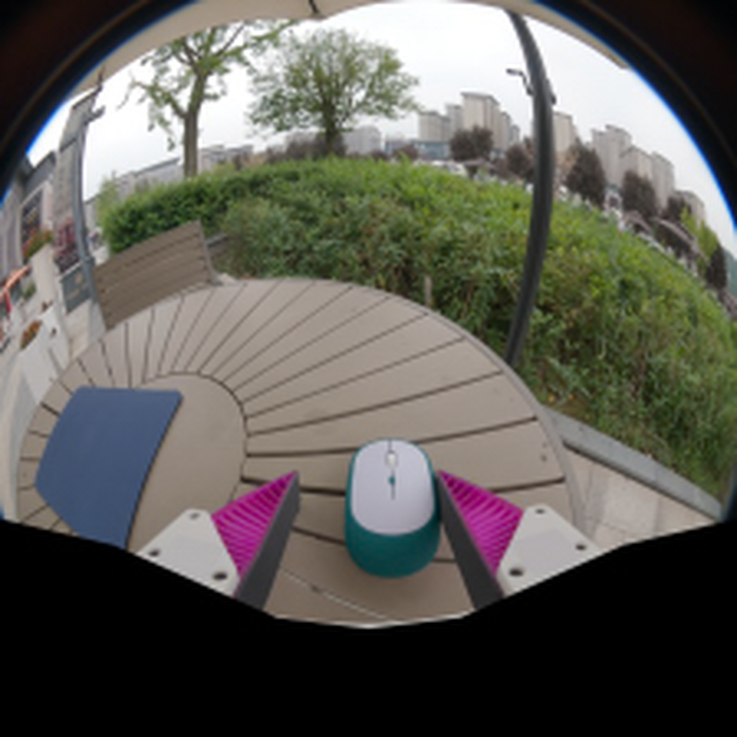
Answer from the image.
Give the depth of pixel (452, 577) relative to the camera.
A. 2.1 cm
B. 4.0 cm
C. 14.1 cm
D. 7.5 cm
C
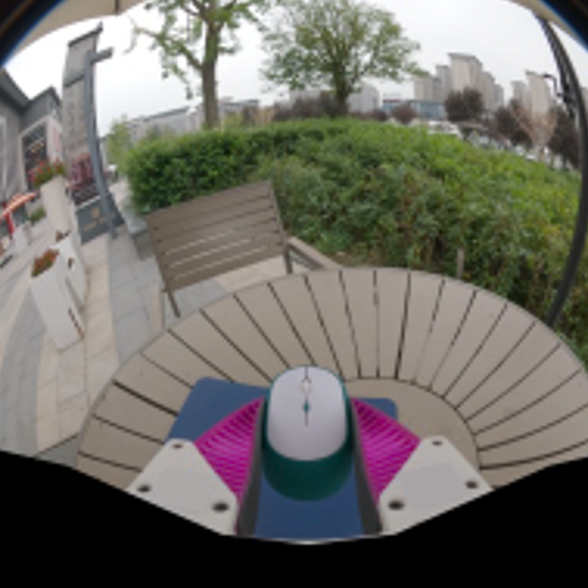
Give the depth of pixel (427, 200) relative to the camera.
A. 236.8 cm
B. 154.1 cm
B
